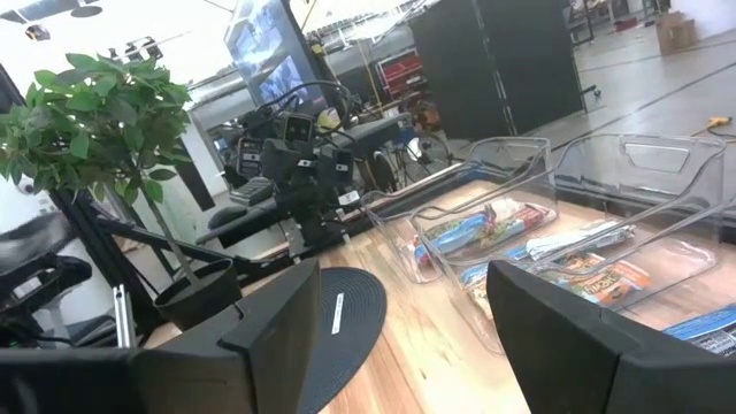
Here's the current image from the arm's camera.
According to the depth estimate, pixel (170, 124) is 520 millimeters from the camera.
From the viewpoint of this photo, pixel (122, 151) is 499 millimeters away.
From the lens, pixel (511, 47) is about 3891 millimeters away.
